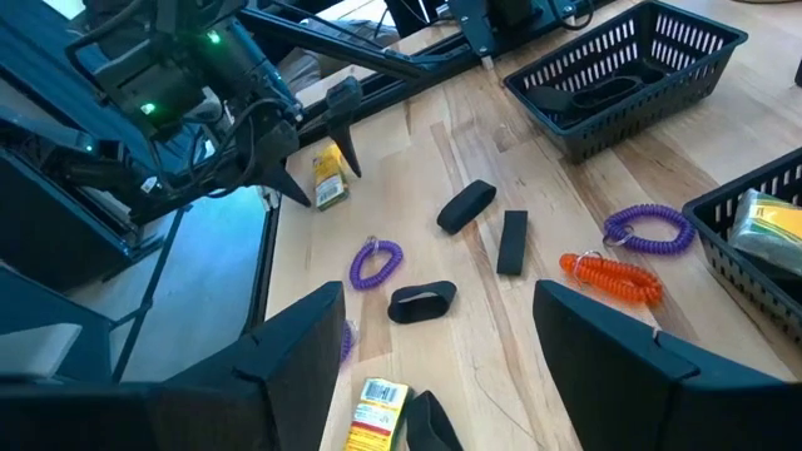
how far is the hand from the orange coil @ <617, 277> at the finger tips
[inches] 8.5 inches
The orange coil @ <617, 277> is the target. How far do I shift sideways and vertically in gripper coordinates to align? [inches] 5.2 inches to the right, then 3.0 inches down
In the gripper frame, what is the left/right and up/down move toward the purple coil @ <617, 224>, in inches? 5.7 inches to the right, then 2.0 inches down
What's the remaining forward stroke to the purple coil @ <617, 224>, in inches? 7.4 inches
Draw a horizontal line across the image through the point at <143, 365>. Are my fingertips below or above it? above
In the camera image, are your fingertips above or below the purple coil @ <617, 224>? below
